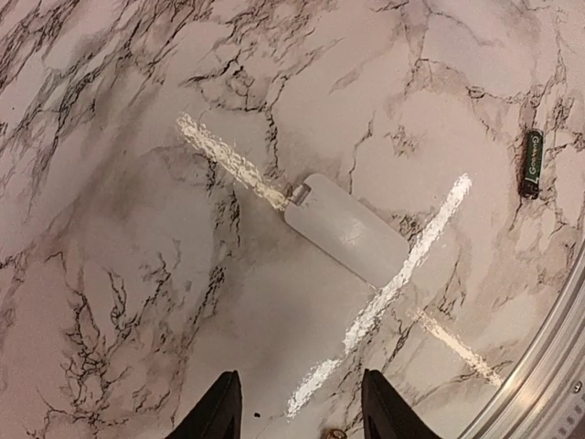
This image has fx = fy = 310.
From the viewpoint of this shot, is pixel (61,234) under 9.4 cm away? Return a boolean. False
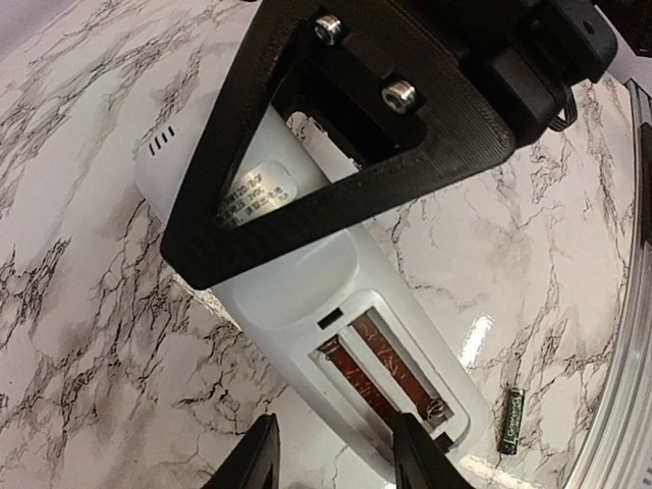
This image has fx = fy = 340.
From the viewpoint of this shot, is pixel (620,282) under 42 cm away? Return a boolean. True
